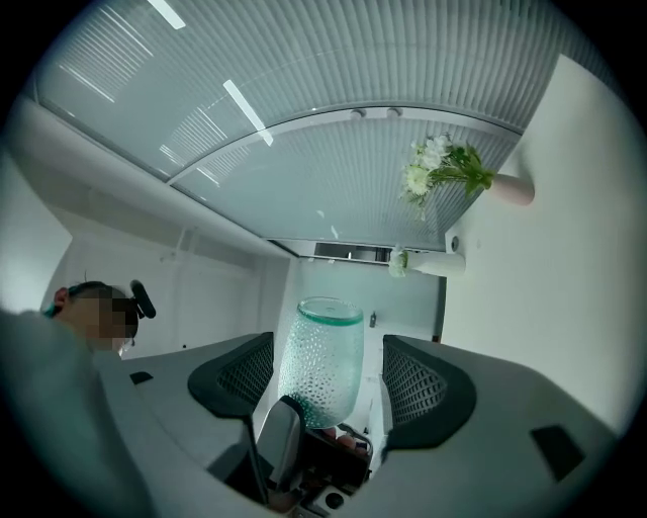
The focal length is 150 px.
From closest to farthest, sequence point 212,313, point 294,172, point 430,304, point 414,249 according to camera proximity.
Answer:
point 294,172
point 414,249
point 430,304
point 212,313

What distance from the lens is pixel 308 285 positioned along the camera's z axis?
249.9cm

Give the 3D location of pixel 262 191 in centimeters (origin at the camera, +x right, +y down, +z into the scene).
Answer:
(-36.2, -39.7, 79.9)

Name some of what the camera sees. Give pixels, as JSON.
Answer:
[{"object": "cup", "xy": [321, 365]}]

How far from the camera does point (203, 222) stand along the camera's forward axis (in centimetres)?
134.8

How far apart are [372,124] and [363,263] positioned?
2.080 metres

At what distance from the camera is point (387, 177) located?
552 millimetres

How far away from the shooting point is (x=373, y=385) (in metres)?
1.851

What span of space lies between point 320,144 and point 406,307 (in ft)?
7.324

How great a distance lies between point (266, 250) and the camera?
7.723 ft

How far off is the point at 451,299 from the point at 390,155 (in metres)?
0.639

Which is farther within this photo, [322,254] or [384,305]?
[322,254]

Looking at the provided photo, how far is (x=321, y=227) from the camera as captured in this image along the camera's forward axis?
46.94 inches

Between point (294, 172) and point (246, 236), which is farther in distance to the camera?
point (246, 236)

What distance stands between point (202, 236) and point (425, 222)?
2664 mm

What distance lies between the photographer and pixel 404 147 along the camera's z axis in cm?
39.4

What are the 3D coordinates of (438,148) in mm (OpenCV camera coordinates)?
(223, -222, 219)

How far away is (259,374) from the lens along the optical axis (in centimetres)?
7.0
